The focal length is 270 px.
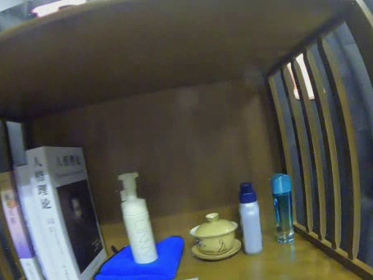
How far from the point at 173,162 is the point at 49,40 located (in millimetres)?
365

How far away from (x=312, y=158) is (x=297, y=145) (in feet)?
0.179

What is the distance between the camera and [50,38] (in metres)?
0.232

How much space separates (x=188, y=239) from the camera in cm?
51.7

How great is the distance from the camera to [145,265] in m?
0.380

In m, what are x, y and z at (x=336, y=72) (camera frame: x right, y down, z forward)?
(0.195, -0.110, 0.304)

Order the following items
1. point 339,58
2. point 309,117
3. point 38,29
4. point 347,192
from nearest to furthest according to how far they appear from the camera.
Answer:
point 38,29
point 347,192
point 309,117
point 339,58

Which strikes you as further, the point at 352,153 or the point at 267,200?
the point at 267,200

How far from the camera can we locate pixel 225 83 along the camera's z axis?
21.45 inches

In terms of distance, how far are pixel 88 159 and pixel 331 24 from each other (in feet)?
1.664

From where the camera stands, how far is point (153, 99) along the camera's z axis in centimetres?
54.2

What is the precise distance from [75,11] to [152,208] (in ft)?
1.434

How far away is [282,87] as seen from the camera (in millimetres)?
497

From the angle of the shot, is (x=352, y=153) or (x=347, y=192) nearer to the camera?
(x=352, y=153)

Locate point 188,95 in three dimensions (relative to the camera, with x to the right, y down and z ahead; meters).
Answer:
(0.004, -0.105, 0.547)

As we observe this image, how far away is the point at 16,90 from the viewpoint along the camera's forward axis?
0.334 m

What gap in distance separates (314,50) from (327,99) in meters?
0.090

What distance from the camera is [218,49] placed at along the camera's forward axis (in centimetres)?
36.0

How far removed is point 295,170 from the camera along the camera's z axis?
0.491 meters

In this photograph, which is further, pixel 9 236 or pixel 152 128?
pixel 152 128

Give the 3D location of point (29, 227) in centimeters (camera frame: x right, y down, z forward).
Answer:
(-25.3, 15.2, 35.5)

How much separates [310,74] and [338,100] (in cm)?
8.4

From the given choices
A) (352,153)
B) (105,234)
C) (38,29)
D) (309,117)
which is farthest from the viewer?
(105,234)
